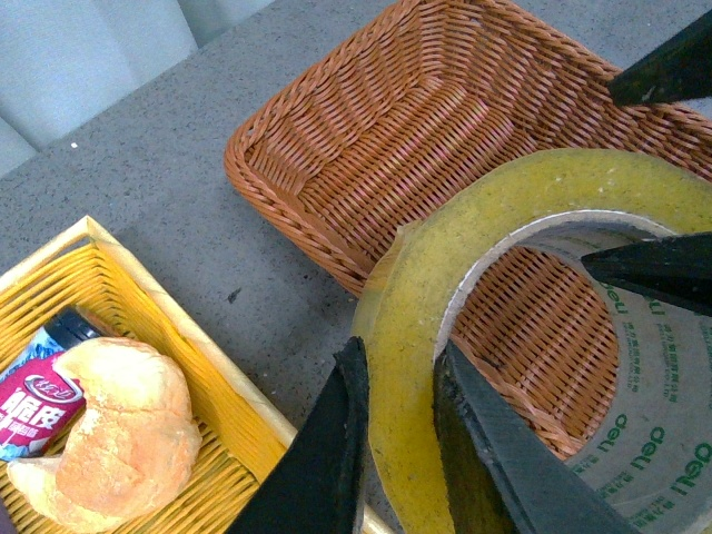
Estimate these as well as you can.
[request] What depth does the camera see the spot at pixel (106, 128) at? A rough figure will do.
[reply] around 37 cm
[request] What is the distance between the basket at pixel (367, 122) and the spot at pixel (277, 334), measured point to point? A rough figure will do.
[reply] around 18 cm
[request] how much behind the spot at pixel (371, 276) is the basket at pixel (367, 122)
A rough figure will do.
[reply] around 23 cm
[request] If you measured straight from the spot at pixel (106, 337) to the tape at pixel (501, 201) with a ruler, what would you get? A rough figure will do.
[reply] around 22 cm
